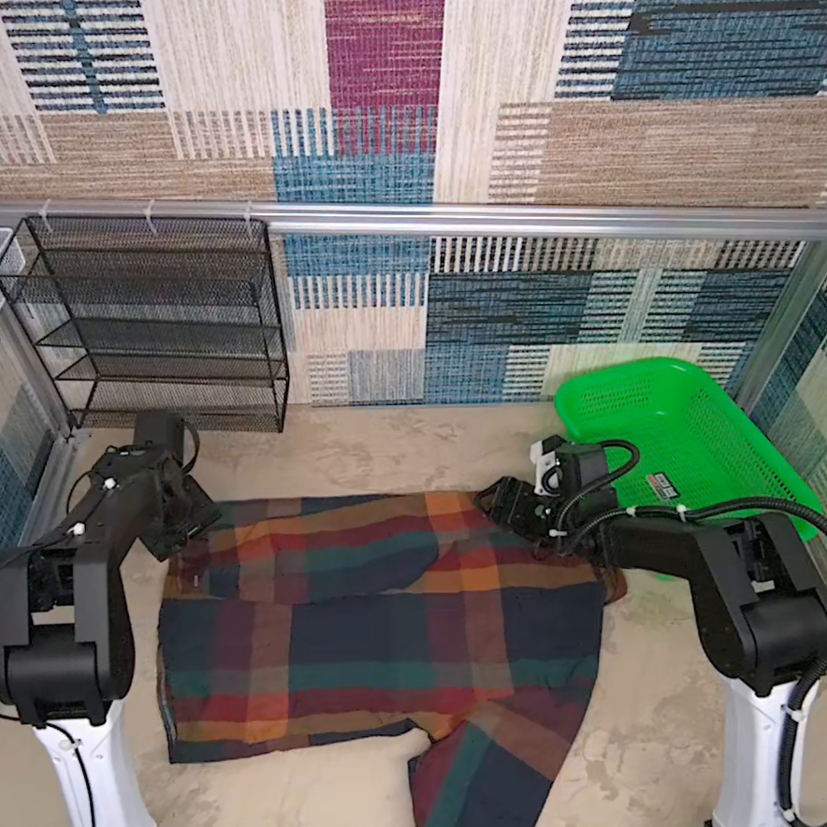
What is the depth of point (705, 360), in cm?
121.6
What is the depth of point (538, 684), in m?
0.907
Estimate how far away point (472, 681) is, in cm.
91.3
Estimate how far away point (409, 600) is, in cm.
99.9
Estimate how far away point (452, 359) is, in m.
1.210
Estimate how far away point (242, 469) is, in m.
1.170
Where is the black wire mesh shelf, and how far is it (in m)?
(137, 322), 1.128 m
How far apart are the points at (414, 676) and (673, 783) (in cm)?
32.9
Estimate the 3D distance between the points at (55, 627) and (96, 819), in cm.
17.7
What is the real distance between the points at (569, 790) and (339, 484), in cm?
54.7
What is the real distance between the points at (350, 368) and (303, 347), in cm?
9.0
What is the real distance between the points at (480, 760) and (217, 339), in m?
0.750
